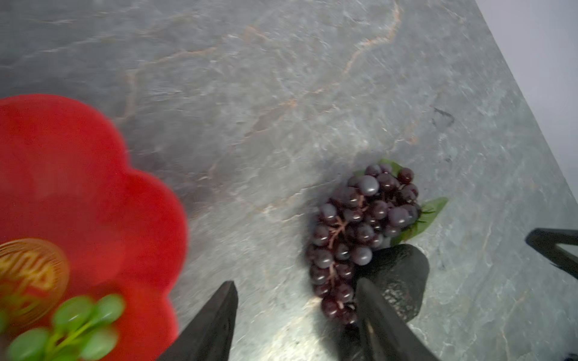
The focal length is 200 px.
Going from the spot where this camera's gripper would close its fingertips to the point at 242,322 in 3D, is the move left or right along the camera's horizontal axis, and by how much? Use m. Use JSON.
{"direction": "left", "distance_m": 0.045}

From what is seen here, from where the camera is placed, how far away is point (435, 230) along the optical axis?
270 millimetres

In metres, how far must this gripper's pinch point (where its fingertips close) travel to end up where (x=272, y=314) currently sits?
0.129

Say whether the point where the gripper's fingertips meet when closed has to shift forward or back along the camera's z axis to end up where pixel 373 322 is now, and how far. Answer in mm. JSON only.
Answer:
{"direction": "back", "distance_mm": 19}

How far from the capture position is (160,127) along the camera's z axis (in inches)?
7.93

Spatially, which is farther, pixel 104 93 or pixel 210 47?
pixel 210 47

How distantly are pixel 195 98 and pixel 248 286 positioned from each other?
18.9 cm

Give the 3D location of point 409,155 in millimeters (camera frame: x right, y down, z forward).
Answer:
(165, -29, 282)

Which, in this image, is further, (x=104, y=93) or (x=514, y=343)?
(x=514, y=343)

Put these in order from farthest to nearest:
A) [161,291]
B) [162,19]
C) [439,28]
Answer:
[439,28] → [162,19] → [161,291]

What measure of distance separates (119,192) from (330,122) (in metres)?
0.223

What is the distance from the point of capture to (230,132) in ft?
0.721

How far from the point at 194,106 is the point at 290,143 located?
110 mm

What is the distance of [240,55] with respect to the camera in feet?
0.787

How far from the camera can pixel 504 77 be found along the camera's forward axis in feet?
1.258

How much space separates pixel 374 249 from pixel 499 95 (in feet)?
1.271

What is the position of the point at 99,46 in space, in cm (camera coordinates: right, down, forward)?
(-18.9, -12.2, 20.0)

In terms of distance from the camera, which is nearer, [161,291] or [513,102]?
[161,291]

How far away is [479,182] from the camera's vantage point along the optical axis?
12.22 inches

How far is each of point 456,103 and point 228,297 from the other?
0.416m

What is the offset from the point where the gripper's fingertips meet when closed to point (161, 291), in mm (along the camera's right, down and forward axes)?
(-86, 21, 43)

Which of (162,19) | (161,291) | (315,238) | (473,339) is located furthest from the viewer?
(473,339)

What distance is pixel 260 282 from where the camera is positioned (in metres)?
0.201

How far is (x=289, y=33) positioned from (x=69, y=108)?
0.237 metres

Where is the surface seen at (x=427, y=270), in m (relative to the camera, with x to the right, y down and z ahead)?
(0.138, 0.088, 0.204)

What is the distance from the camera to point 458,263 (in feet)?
0.888

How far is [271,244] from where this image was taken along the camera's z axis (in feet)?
0.691
